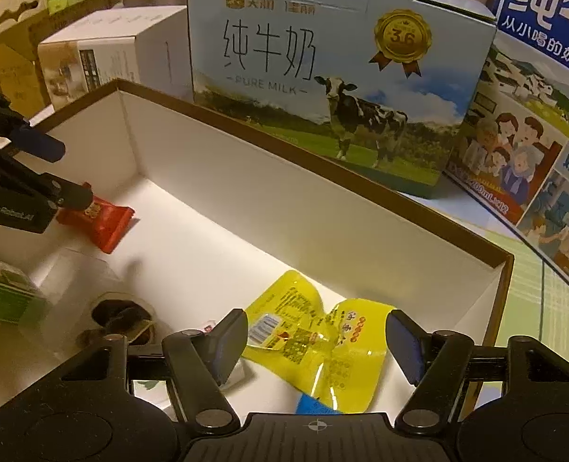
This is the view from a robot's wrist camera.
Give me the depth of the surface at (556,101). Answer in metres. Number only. 0.23
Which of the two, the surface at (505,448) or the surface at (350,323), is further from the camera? surface at (350,323)
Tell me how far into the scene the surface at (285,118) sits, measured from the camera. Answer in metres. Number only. 0.34
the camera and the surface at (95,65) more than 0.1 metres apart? yep
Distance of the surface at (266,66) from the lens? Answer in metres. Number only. 0.30
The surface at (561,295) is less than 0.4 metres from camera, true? yep
